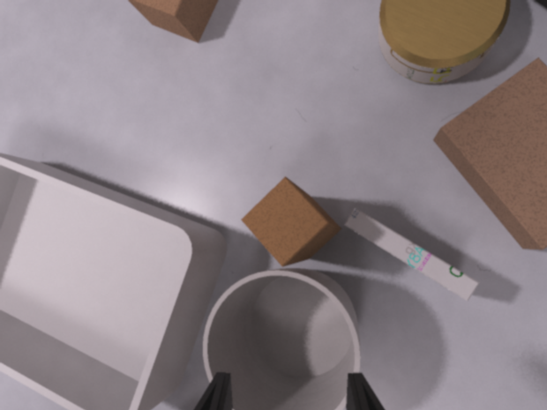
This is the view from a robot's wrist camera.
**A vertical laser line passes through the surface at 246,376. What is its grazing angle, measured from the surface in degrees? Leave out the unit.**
3

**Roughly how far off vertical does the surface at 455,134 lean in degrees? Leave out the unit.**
89

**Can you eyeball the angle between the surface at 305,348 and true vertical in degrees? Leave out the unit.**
90

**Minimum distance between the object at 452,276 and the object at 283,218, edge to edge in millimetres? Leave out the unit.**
5

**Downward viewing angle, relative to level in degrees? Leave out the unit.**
75

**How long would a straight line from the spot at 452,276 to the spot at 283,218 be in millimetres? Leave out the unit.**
109

